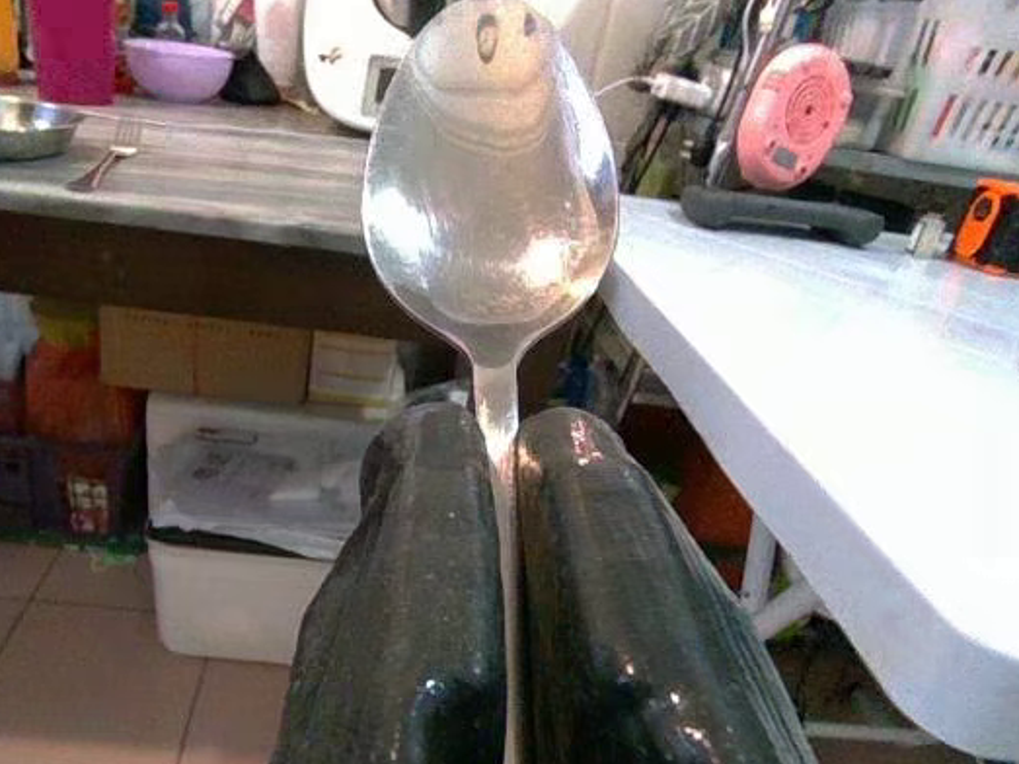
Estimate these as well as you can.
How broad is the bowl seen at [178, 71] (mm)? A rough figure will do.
68

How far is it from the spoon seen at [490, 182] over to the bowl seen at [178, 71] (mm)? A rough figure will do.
988

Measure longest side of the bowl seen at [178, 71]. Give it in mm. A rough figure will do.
118

